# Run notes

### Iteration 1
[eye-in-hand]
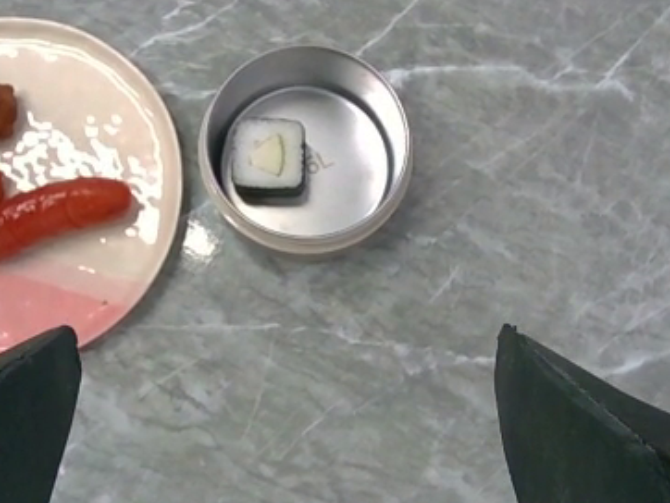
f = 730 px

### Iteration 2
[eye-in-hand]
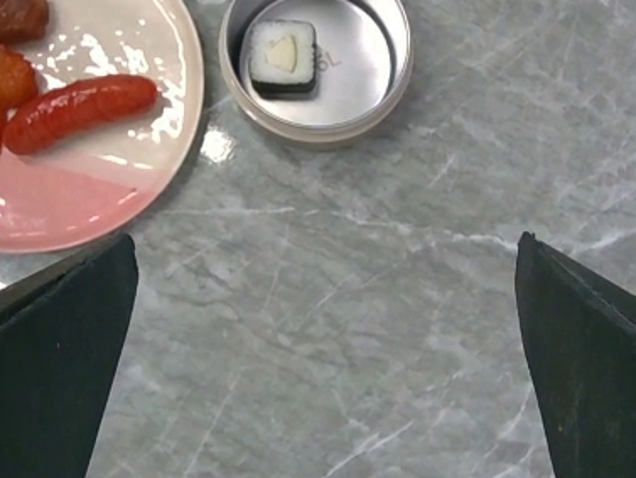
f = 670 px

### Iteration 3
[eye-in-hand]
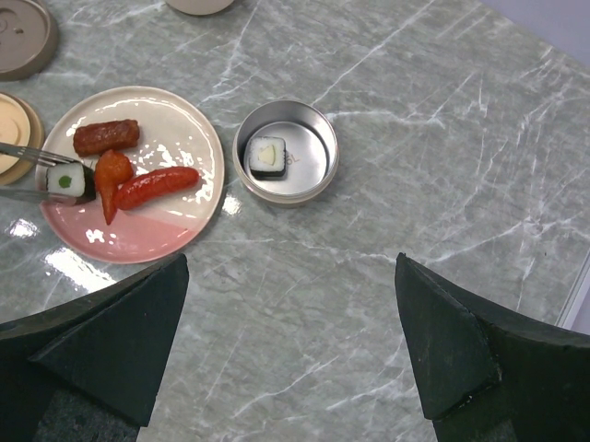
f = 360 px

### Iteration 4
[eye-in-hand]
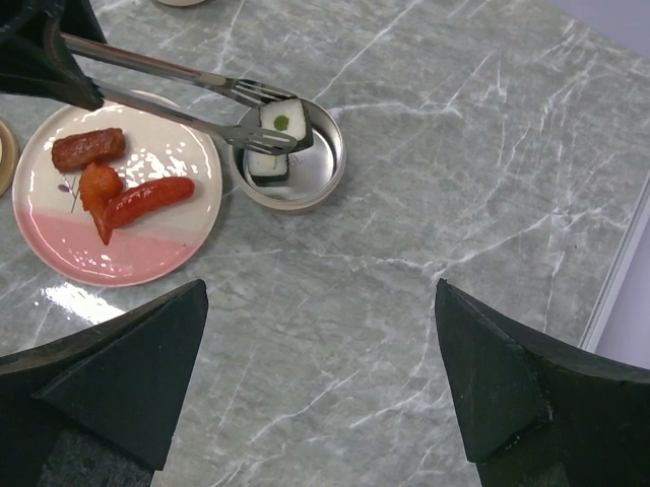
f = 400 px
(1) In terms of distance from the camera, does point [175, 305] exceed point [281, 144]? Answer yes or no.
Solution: No
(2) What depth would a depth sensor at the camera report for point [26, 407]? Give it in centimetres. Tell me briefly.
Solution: The camera is 6.3 cm from point [26, 407].
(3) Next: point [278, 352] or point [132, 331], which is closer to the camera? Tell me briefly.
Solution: It looks like point [132, 331] is nearer.
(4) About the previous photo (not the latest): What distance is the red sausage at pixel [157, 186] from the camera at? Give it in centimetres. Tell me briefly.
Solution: Its depth is about 39.3 cm.
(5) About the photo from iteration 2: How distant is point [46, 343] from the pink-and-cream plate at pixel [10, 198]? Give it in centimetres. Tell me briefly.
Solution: Around 33.6 cm, point to point.
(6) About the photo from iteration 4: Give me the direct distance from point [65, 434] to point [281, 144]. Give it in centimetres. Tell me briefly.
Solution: I'd say 29.6 cm.
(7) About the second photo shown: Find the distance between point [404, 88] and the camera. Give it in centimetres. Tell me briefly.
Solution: Around 39.3 cm.
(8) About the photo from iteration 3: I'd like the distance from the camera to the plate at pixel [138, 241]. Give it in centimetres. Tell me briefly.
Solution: Depth: 40.3 cm.
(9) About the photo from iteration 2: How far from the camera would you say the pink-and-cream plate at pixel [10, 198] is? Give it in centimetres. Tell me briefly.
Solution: Somewhere near 41.1 cm.
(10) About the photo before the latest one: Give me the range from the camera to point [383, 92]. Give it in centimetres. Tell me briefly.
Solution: Estimated at 46.8 cm.
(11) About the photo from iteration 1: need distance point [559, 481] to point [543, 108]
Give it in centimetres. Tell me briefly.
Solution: roughly 38.2 cm
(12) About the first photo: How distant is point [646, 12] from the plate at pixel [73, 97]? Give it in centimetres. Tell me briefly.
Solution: 36.7 cm or so.
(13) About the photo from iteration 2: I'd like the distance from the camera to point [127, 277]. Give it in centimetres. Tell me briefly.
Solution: 14.9 cm or so.
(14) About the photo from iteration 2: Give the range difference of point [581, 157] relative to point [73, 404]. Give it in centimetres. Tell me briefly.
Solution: It's 31.3 cm farther away.
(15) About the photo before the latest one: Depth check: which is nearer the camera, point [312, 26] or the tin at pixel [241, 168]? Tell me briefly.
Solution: The tin at pixel [241, 168] is in front.
